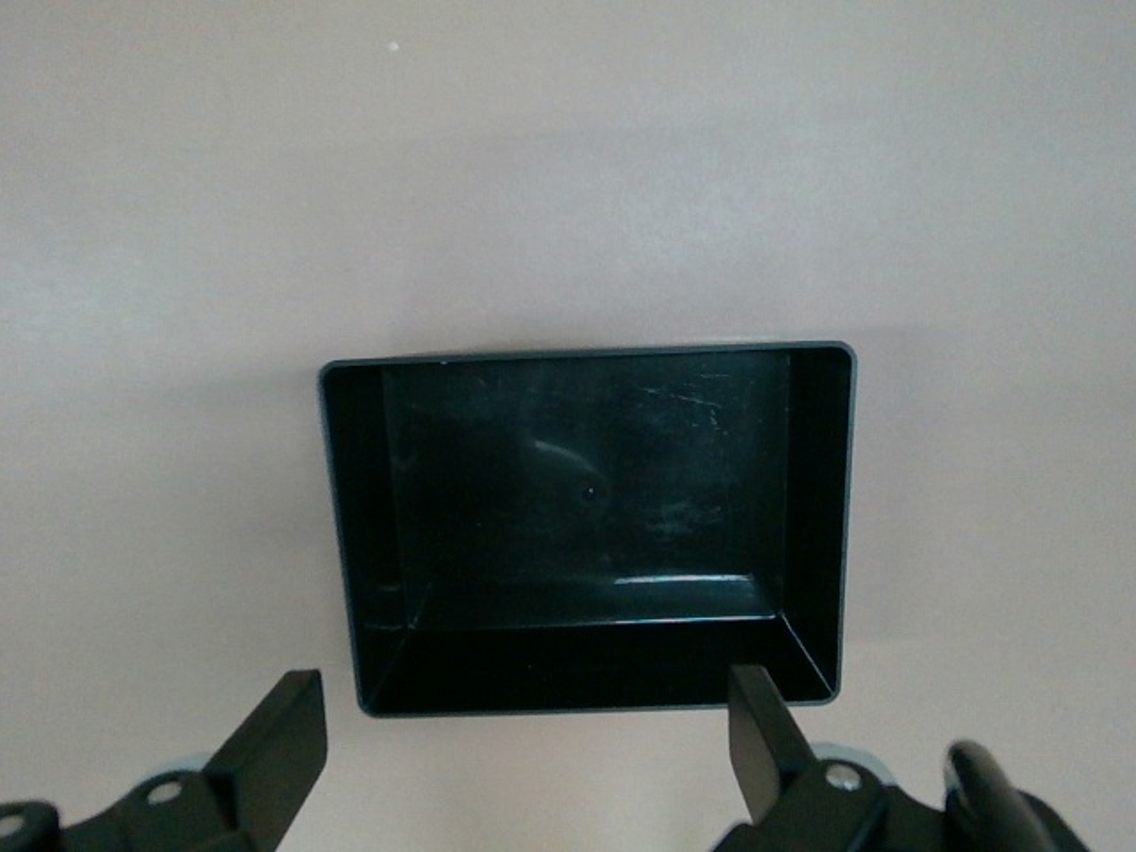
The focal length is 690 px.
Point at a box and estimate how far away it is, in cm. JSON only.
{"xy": [581, 531], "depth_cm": 53.8}
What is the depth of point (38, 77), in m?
0.469
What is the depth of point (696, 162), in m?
0.474
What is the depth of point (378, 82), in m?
0.466
